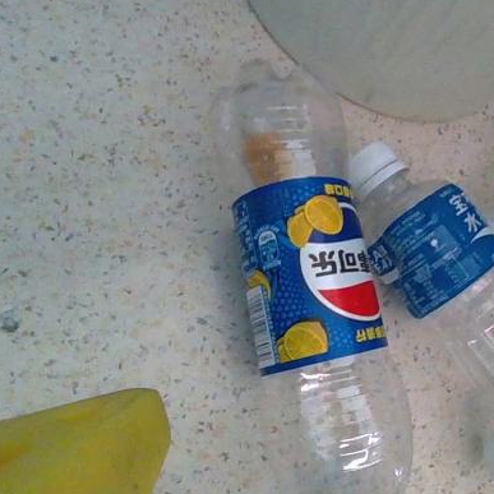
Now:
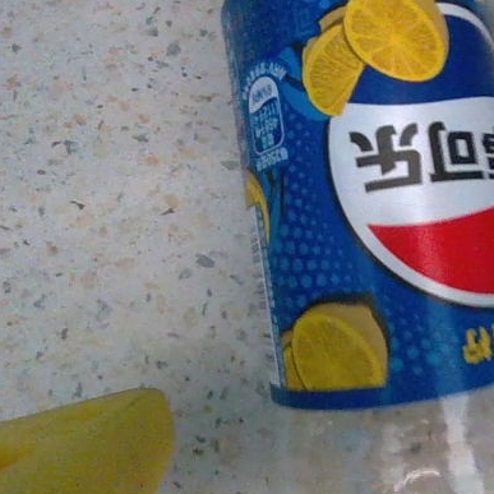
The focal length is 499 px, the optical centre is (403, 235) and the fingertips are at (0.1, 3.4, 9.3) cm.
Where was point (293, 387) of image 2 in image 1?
[284, 361]
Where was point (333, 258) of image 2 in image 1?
[303, 303]
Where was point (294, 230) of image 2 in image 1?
[284, 293]
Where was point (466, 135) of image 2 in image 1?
[352, 254]
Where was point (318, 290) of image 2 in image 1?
[296, 317]
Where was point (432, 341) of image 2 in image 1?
[344, 334]
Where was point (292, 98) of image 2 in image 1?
[283, 240]
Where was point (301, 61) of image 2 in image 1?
[287, 225]
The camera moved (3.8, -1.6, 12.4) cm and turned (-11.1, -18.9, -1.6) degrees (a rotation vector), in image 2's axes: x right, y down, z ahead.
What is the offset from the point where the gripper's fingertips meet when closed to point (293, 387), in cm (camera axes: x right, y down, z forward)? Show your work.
Same point in image 1: (284, 361)
Lens distortion: small
Corrected for the turn = (284, 361) rotated by (11.1, 18.9, 1.6) degrees = (450, 258)
Parallax in x = 450 - 293 = 157 px
Pixels from centre = 450 - 403 = 47 px
Depth = (focal length * move right - pixels from centre * move ahead) / parallax = (499 * 3.8 - 47 * 12.4) / 157 = (1896.2 - 582.8) / 157 = 1313.4 / 157 = 8.4 cm
Right of the camera = (x - centre x) * depth / focal length = (293 - 403) * 8.4 / 499 = -1.9 cm
Down from the camera = (y - centre y) * depth / focal length = (387 - 235) * 8.4 / 499 = 2.6 cm
Offset = (right, down, depth) - fingertips = (-1.9, 2.6, 8.4) - (0.1, 3.4, 9.3) = (-2.0, -0.8, -0.9) cm
Is that point where the fingertips would close? maybe
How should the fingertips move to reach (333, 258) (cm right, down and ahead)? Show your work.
Same point in image 1: (303, 303)
Lens distortion: small
Corrected for the turn = (303, 303) rotated by (11.1, 18.9, 1.6) degrees = (469, 204)
Parallax in x = 469 - 333 = 136 px
Pixels from centre = 469 - 403 = 66 px
Depth = (focal length * move right - pixels from centre * move ahead) / parallax = (499 * 3.8 - 66 * 12.4) / 136 = (1896.2 - 818.4) / 136 = 1077.8 / 136 = 7.9 cm
Right of the camera = (x - centre x) * depth / focal length = (333 - 403) * 7.9 / 499 = -1.1 cm
Down from the camera = (y - centre y) * depth / focal length = (258 - 235) * 7.9 / 499 = 0.4 cm
Offset = (right, down, depth) - fingertips = (-1.1, 0.4, 7.9) - (0.1, 3.4, 9.3) = (-1.2, -3.0, -1.4) cm
Is that point where the fingertips would close? no
